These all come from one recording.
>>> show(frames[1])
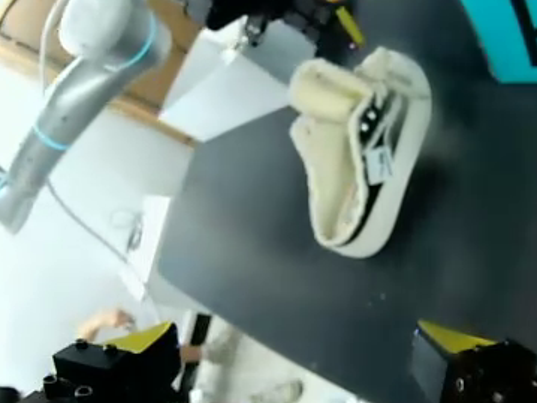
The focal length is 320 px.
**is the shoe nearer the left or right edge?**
Right.

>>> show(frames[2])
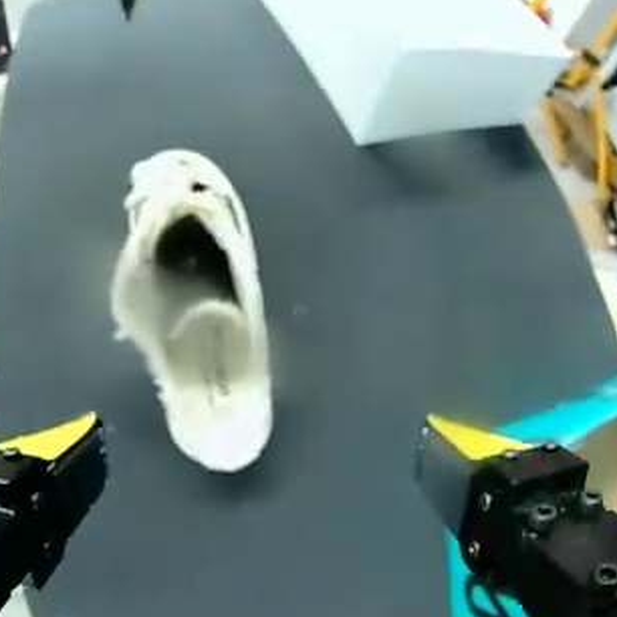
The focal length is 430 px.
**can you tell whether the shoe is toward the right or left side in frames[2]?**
Left.

